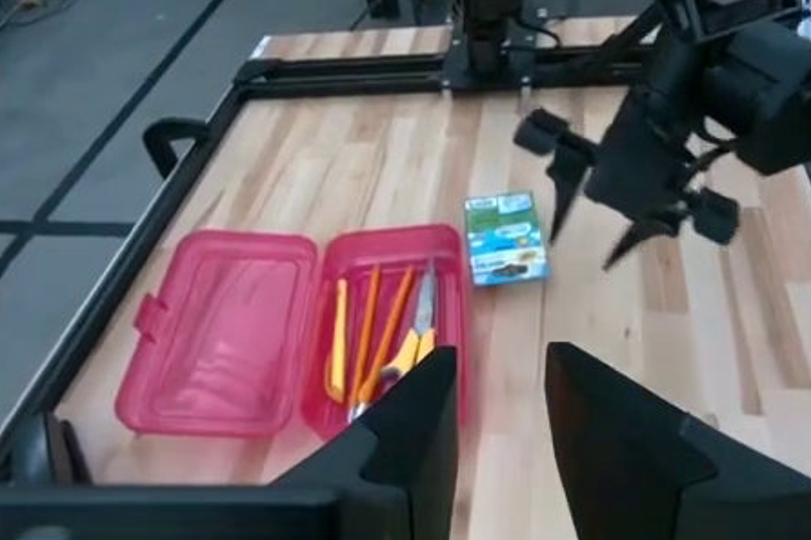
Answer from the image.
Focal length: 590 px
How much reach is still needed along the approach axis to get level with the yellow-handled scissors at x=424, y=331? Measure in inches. roughly 15.6 inches
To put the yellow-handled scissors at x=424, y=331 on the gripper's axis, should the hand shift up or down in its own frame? down
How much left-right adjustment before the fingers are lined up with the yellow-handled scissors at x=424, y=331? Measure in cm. 2.9 centimeters left
